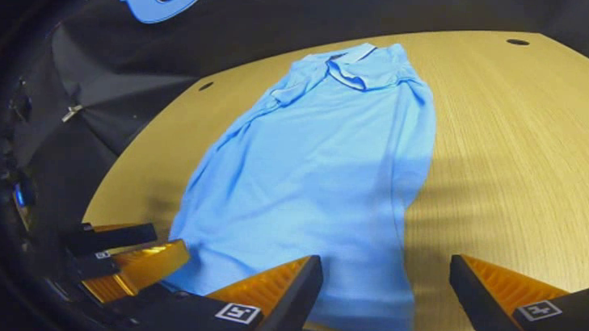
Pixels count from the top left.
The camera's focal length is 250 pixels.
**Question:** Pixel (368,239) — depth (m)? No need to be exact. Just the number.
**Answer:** 0.19

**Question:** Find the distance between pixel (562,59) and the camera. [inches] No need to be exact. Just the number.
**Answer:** 9

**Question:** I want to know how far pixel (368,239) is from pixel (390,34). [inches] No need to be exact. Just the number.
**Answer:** 26

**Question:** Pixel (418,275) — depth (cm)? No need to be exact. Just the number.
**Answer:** 15

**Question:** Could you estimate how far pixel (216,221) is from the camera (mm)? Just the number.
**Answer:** 273

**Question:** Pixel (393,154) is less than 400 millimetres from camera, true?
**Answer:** Yes.

